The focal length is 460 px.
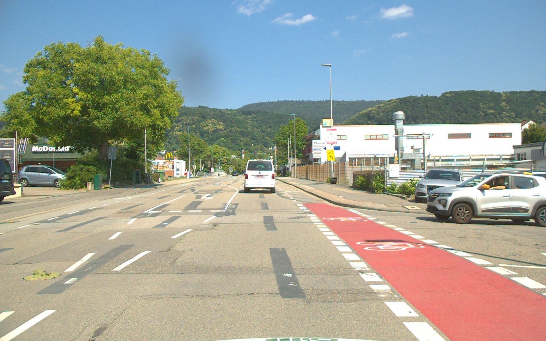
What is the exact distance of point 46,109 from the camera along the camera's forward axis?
33262 mm

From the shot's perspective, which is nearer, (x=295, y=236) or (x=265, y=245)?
(x=265, y=245)

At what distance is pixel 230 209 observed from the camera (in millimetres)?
17323

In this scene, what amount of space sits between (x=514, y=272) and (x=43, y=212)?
1768 centimetres

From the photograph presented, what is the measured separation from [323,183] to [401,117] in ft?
79.2

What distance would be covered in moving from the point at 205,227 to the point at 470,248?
649cm

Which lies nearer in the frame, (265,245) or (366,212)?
(265,245)

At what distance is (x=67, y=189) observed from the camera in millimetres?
32222

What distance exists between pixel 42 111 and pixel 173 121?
10216 mm

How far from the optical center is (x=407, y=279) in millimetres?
6204

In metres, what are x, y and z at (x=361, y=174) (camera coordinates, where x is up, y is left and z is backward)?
(-0.42, -5.06, -27.75)

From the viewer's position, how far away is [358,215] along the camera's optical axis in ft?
47.9

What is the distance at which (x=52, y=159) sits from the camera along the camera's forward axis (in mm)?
60920

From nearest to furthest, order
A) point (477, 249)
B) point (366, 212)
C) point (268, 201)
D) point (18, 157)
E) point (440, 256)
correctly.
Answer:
point (440, 256) → point (477, 249) → point (366, 212) → point (268, 201) → point (18, 157)

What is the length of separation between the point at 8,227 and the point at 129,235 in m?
5.93

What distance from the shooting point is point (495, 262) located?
7.24 metres

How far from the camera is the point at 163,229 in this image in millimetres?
11659

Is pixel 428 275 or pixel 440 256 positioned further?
pixel 440 256

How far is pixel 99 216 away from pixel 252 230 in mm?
7409

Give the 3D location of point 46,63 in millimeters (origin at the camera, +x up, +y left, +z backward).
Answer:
(8012, 18647, -37123)

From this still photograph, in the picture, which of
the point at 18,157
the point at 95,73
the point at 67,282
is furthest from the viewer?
the point at 95,73

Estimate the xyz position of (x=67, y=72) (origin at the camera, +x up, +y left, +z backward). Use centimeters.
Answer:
(705, 1619, -3542)

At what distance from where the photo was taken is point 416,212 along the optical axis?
16.2 metres
